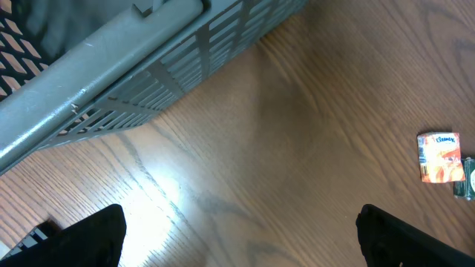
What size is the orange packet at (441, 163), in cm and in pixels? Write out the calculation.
True size ≈ 7.3 cm
Edges: (438, 133), (443, 182)
Size in the image = √((443 − 438)² + (182 − 133)²) = 49 px
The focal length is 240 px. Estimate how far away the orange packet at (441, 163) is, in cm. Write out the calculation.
Depth = focal length × true size ÷ size in the image = 240 × 7.3 ÷ 49 = 35.8 cm
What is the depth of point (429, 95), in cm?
38.6
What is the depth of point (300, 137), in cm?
36.6
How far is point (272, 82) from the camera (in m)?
0.363
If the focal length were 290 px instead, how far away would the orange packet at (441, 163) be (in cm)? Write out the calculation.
Depth = focal length × true size ÷ size in the image = 290 × 7.3 ÷ 49 = 43.2 cm
